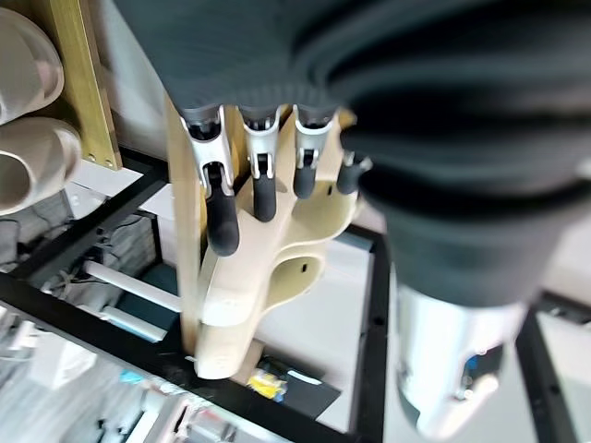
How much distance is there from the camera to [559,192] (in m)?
0.042

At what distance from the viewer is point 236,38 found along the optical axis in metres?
0.047

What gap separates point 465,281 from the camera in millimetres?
73

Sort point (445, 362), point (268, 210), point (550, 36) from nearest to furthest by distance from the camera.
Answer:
point (550, 36)
point (445, 362)
point (268, 210)

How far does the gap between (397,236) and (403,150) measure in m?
0.031

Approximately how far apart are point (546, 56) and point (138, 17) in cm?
5.6

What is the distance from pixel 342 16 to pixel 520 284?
0.237 ft

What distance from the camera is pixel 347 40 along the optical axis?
42 mm

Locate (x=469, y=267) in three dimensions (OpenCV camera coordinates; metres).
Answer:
(0.040, 0.007, 0.069)

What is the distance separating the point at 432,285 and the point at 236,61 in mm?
72

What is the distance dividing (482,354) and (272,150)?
0.382ft

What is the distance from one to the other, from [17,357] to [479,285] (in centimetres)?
140.3

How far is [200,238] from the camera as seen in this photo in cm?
14.7

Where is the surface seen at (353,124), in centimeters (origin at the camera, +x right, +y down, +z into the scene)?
(1.1, -2.4, 6.0)

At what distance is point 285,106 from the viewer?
168mm

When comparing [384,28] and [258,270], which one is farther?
[258,270]

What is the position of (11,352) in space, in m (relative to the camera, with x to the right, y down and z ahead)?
(-0.948, 0.372, 0.928)

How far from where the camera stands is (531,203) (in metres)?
0.043

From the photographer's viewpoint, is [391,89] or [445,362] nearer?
[391,89]

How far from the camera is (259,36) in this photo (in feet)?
0.144

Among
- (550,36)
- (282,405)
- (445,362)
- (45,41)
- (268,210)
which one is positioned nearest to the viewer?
(550,36)

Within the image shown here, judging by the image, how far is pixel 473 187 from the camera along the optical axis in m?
0.044

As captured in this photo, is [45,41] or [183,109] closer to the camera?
[183,109]
